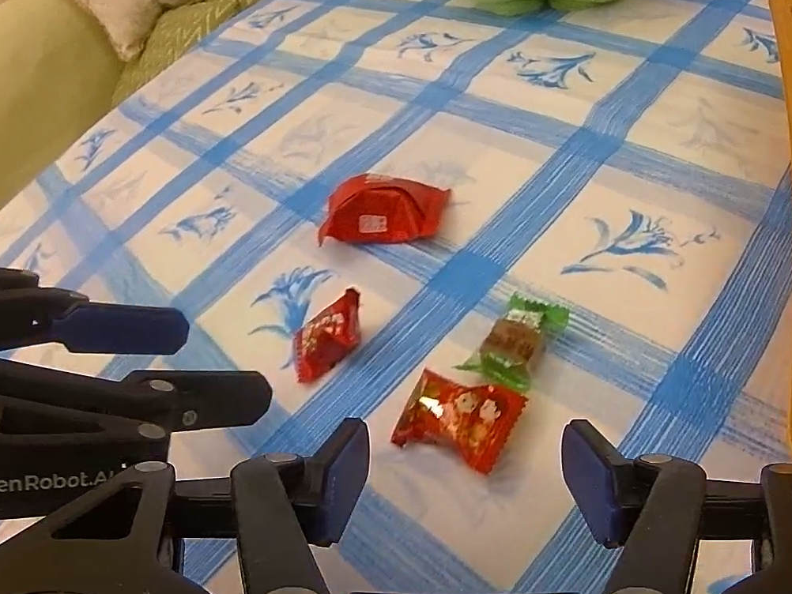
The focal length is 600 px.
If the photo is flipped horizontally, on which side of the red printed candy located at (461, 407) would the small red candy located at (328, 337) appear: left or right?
right
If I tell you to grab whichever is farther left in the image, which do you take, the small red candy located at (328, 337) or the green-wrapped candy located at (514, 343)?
the small red candy
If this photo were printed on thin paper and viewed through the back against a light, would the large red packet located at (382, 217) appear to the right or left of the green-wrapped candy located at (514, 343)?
right
